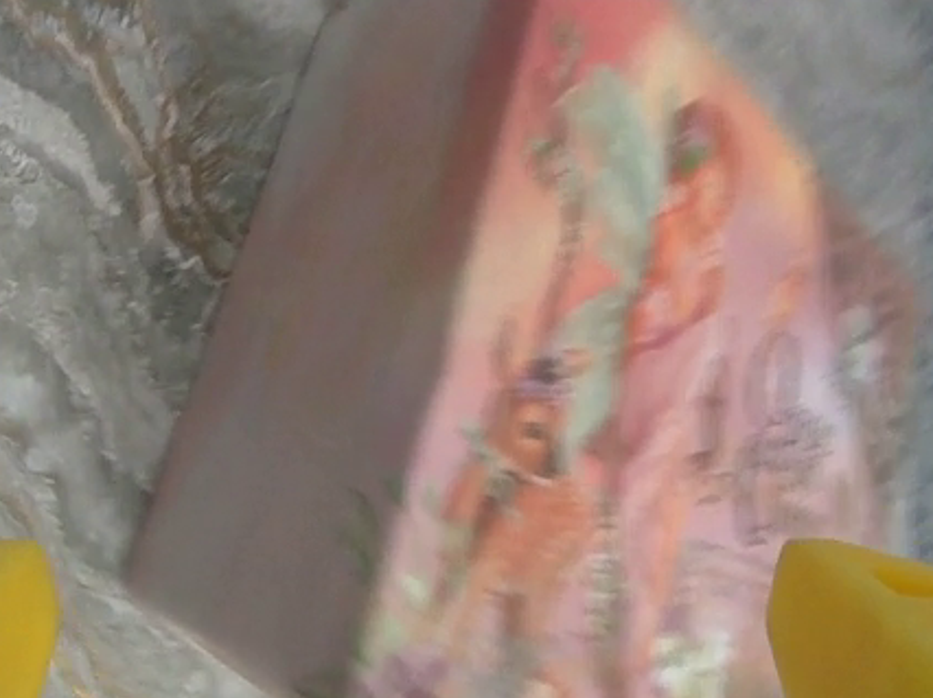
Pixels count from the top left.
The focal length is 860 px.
(1) Would the hand remain short of the box located at (563, 397) following a 4 centimetres forward move along its axis?
1. Yes
2. No
Solution: 1. Yes
(2) Left/right offset of the box located at (563, 397) with respect to the end effector?
1. 3 centimetres to the left
2. 3 centimetres to the right
Solution: 2. 3 centimetres to the right
